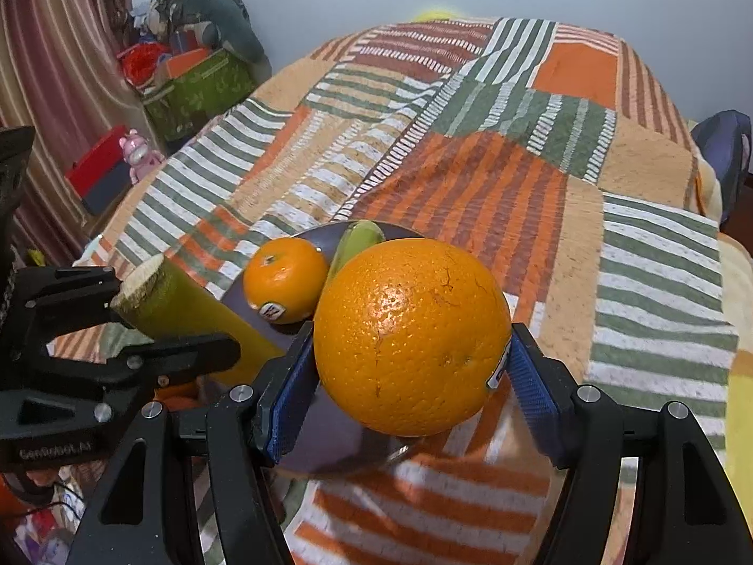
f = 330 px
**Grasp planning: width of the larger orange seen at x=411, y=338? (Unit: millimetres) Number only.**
60

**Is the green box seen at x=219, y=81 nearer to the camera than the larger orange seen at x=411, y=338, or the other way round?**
larger orange

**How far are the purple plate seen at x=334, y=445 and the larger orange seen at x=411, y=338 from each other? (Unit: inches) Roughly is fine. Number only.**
4

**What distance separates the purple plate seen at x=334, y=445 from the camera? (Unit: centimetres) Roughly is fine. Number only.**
15

